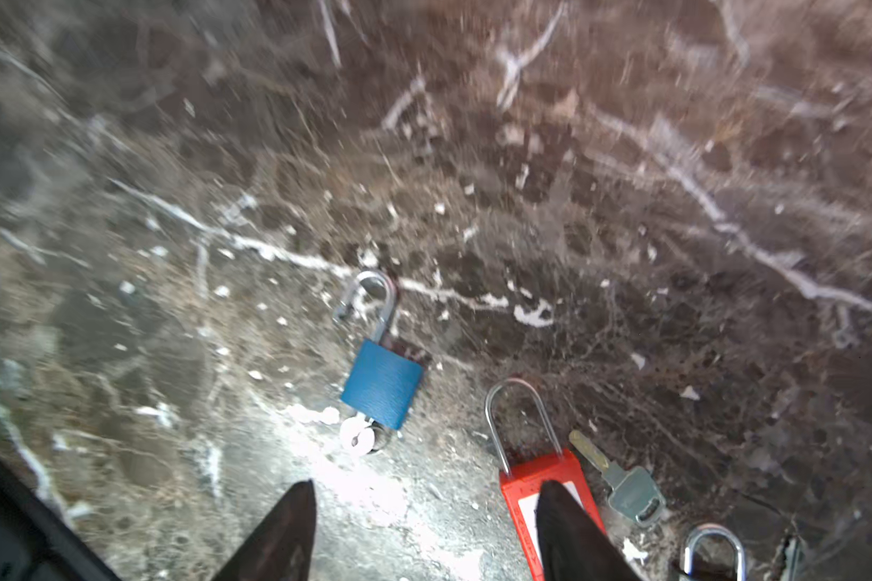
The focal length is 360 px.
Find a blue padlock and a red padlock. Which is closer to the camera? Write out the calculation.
Blue padlock: at (382, 382), depth: about 19.1 cm
Red padlock: at (556, 466), depth: about 16.8 cm
Comparison: 16.8 < 19.1
Closer: red padlock
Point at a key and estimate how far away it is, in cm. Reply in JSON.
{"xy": [637, 500], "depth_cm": 17.7}
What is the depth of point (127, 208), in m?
0.244
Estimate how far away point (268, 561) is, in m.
0.066
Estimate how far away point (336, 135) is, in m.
0.230
